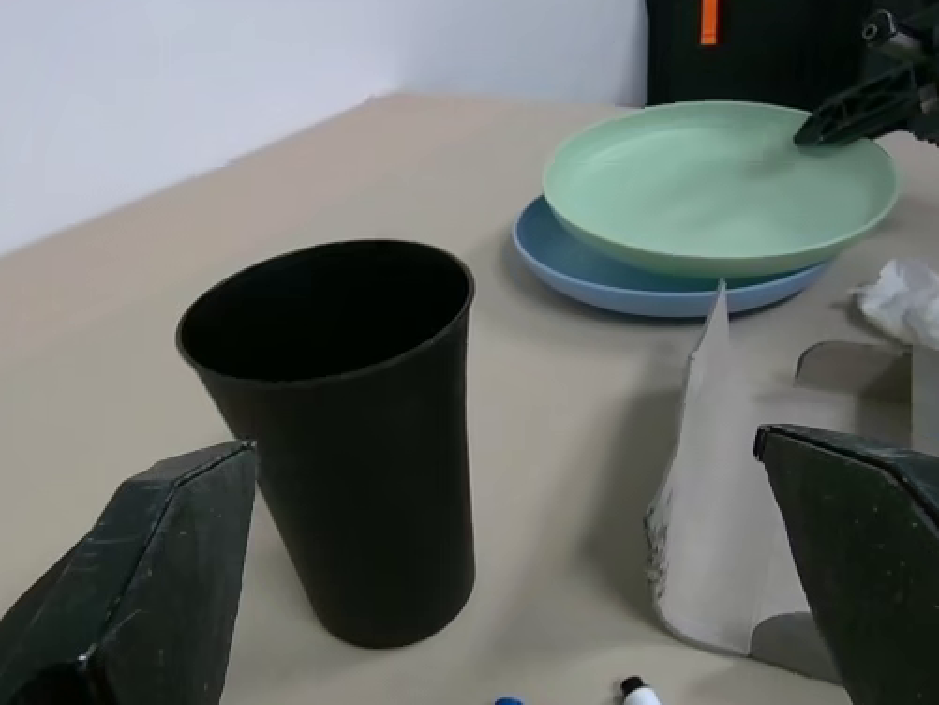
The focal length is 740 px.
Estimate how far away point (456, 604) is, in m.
0.233
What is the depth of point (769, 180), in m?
0.443
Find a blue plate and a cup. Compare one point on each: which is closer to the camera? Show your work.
Blue plate: pixel (574, 269), depth ≈ 40.8 cm
Cup: pixel (274, 336), depth ≈ 22.3 cm
Compare the depths: 22.3 < 40.8
Closer to the camera: cup
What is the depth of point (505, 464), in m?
0.294
